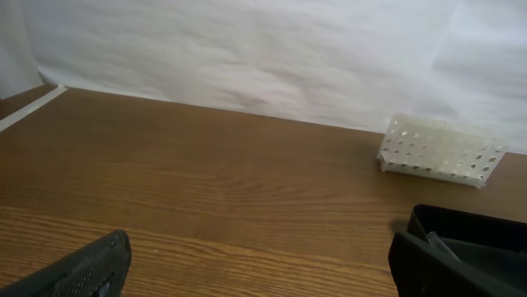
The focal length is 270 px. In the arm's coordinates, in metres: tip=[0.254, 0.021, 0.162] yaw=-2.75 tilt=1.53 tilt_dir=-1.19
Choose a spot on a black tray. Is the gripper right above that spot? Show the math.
Black tray: at (477, 219)
Going straight down, the gripper lands: below the image
Offset right in the image ≈ 0.283 m
Offset up in the image ≈ 0.201 m
Image right, in the arm's axes = (cos(yaw), sin(yaw)) = (cos(-2.75), sin(-2.75)) = (-0.924, -0.382)
Image up, in the arm's axes = (-sin(yaw), cos(yaw)) = (0.382, -0.924)
Move = offset right × image right + offset up × image up = 0.283 × (-0.924, -0.382) + 0.201 × (0.382, -0.924) = (-0.185, -0.294) m
Target = tip + move = (0.254, 0.021) + (-0.185, -0.294) = (0.069, -0.273) m
Distance to move = √((-0.185)² + (-0.294)²) = 0.347 m
Lined up (within 0.02 m)? 0.347 ≥ 0.02, so no
